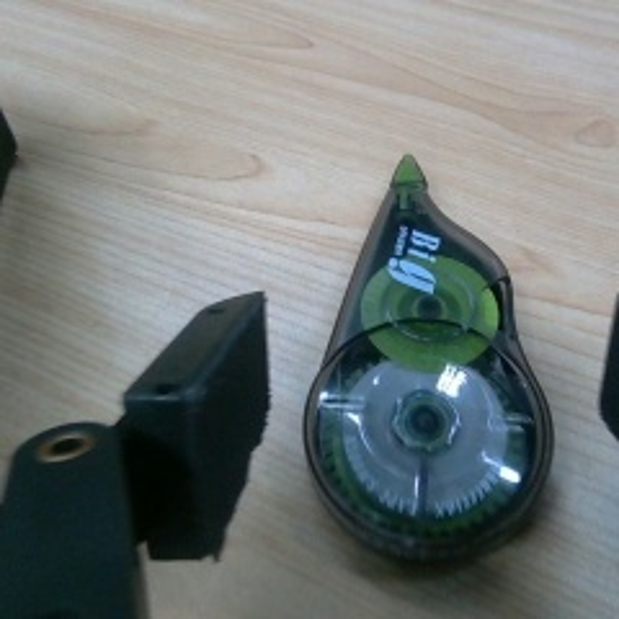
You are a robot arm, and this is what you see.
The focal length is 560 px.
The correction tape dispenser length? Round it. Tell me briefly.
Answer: In real life, the correction tape dispenser is about 3 in long.
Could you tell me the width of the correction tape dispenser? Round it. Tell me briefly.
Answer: The breadth of the correction tape dispenser is about 2 in.
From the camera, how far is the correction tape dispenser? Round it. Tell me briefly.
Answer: The estimated depth of the correction tape dispenser from the camera is 4 in.
